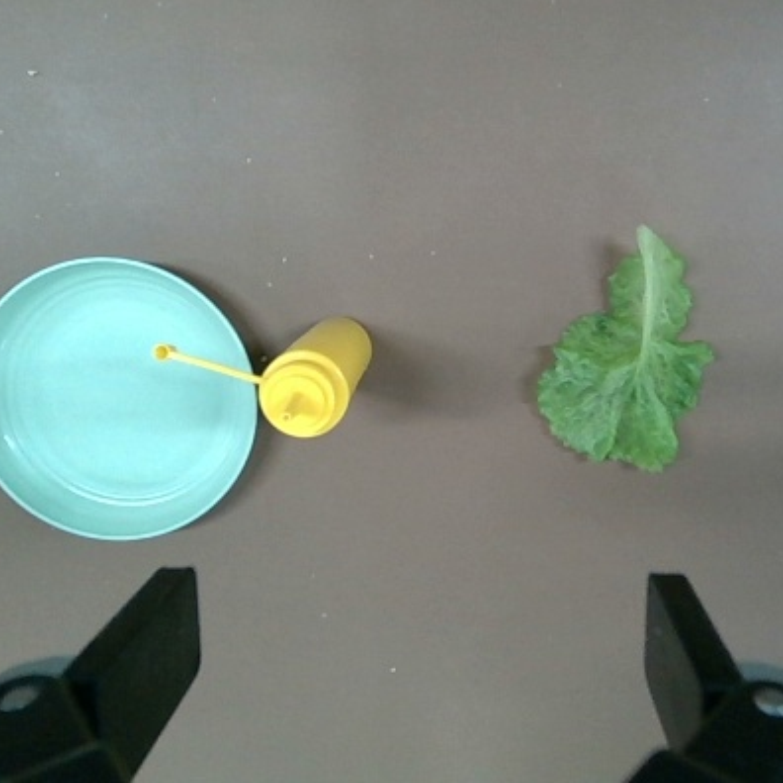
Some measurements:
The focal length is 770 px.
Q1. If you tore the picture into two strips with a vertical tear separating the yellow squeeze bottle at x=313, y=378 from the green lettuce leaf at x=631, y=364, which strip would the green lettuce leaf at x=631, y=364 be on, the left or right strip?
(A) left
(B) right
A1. B

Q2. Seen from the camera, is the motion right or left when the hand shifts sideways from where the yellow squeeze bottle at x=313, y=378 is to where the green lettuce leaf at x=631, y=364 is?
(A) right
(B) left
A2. A

